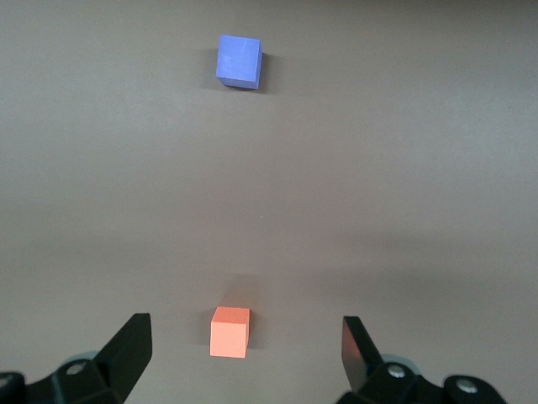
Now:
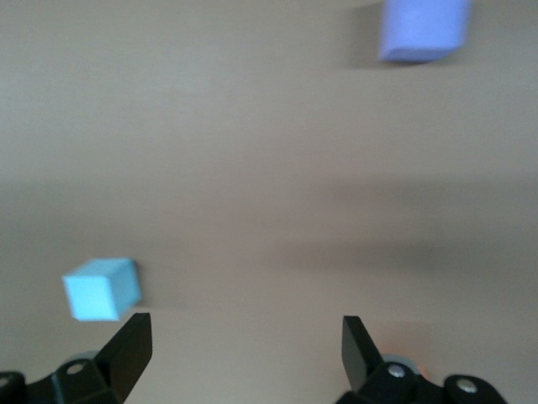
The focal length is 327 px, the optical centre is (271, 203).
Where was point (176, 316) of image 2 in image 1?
[66, 265]
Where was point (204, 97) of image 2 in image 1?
[100, 97]
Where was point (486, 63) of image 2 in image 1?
[287, 95]
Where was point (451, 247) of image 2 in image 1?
[269, 218]
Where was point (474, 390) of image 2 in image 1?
on the gripper
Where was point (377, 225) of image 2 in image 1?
[218, 199]
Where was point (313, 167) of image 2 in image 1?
[175, 154]
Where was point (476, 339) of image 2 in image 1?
[287, 288]
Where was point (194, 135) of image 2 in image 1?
[91, 123]
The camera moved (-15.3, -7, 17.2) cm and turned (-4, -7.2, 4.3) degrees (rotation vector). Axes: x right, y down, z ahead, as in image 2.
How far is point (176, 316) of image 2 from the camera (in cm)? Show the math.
In image 1: (66, 265)
Lens distortion: small
With the camera's turn undone = (66, 265) rotated by (4, 7.2, -4.3) degrees = (125, 251)
Disparity in y = 251 - 316 = -65 px
Pixels from centre = 251 - 203 = 48 px
Depth = (focal length * move down - pixels from centre * move ahead) / disparity = (327 * (-7) - 48 * 17.2) / (-65) = (-2289 - 825.6) / (-65) = -3114.6 / (-65) = 47.9 cm
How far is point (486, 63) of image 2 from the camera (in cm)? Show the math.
In image 1: (287, 95)
Lens distortion: small
With the camera's turn undone = (287, 95) rotated by (4, 7.2, -4.3) degrees = (320, 65)
Disparity in x = 320 - 486 = -166 px
Pixels from centre = 320 - 271 = 49 px
Depth = (focal length * move right - pixels from centre * move ahead) / disparity = (327 * (-15.3) - 49 * 17.2) / (-166) = (-5003.1 - 842.8) / (-166) = -5845.9 / (-166) = 35.2 cm
